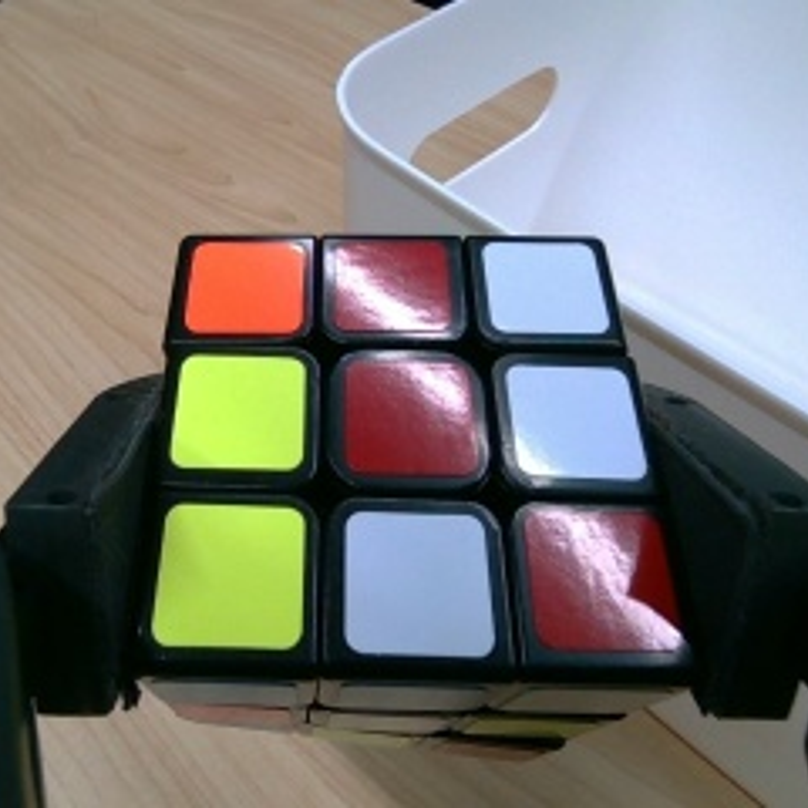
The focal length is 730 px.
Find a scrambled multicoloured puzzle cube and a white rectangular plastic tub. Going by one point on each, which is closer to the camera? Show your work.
Scrambled multicoloured puzzle cube: at (412, 594), depth: about 7.9 cm
White rectangular plastic tub: at (789, 146), depth: about 26.0 cm
Depths: 7.9 < 26.0
Closer: scrambled multicoloured puzzle cube
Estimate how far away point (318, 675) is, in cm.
7.6
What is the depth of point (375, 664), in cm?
7.6
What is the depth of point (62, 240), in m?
0.375
